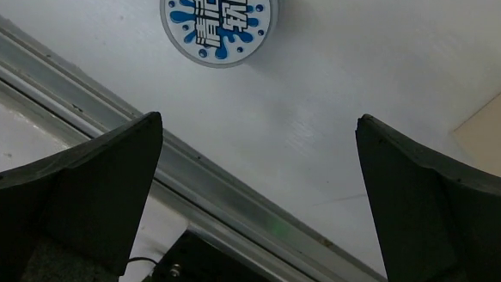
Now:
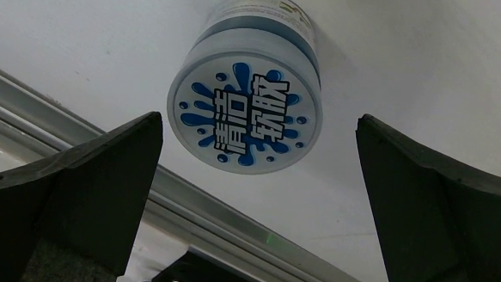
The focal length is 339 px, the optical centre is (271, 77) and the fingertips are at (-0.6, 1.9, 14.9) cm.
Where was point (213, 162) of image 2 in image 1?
[196, 58]
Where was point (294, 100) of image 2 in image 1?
out of view
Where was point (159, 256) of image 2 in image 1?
[161, 236]
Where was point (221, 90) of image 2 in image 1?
out of view
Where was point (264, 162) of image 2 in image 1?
[235, 54]
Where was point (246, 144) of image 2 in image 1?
[220, 36]
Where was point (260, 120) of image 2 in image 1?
[229, 12]
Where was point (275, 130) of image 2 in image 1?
[241, 20]
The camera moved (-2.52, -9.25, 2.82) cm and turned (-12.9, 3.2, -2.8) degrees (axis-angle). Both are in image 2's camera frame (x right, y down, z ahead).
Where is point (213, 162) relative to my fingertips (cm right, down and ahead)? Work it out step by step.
Match in image 1: (196, 58)
Lens distortion: small
With the camera's turn undone = (196, 58) rotated by (12.9, -3.2, 2.8) degrees = (175, -26)
Parallax in y = -26 - 162 = -188 px
Pixels from centre = -26 - 77 = -103 px
Depth = (focal length · move down - pixels from centre · move ahead) / parallax = (339 · (-9.25) - (-103) · 2.82) / (-188) = (-3135.75 - (-290.46)) / (-188) = -2845.29 / (-188) = 15.1 cm
Right of the camera = (x - centre x) · depth / focal length = (213 - 271) · 15.1 / 339 = -2.6 cm
Down from the camera = (y - centre y) · depth / focal length = (162 - 77) · 15.1 / 339 = 3.8 cm
Offset = (right, down, depth) - fingertips = (-2.6, 3.8, 15.1) - (-0.6, 1.9, 14.9) = (-2.0, 1.9, 0.2) cm
Between the fingers? maybe
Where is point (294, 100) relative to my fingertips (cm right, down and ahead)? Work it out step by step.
Match in image 1: out of view, so can't triangulate
Depth by eye ≈ 13.1 cm
Right of the camera = (x - centre x) · depth / focal length = (294 - 271) · 13.1 / 339 = 0.9 cm
Down from the camera = (y - centre y) · depth / focal length = (100 - 77) · 13.1 / 339 = 0.9 cm
Offset = (right, down, depth) - fingertips = (0.9, 0.9, 13.1) - (-0.6, 1.9, 14.9) = (1.5, -1.0, -1.8) cm
Between the fingers? no
